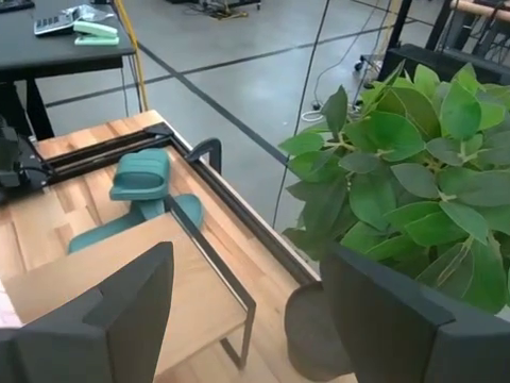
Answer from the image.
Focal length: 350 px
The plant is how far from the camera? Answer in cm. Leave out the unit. 18.9
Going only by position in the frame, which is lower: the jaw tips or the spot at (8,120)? the jaw tips
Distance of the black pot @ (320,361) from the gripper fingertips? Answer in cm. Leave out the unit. 38.5
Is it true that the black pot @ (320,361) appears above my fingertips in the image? no
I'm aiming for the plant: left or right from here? right
